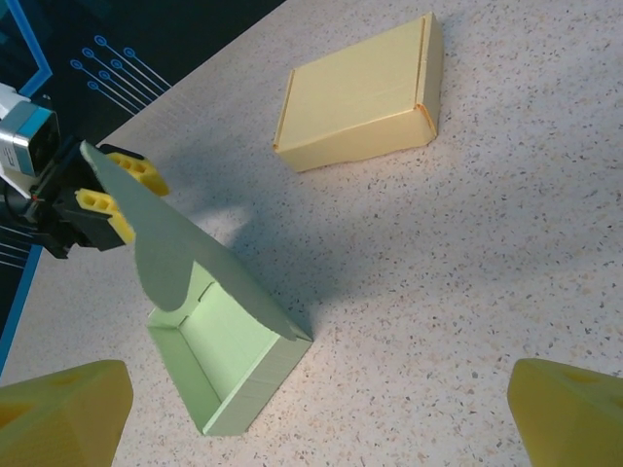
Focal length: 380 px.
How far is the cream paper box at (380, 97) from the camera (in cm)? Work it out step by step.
Real span ≈ 16.4 cm
Opposite edges: (273, 142), (441, 72)
Span in pixels = √((441 − 273)² + (142 − 72)²) = 182 px
Distance from the camera = focal length × real span / span in pixels = 380 × 16.4 / 182 = 34.2 cm
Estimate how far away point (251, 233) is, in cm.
40.8
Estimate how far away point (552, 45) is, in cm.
29.0
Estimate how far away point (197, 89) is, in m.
0.623
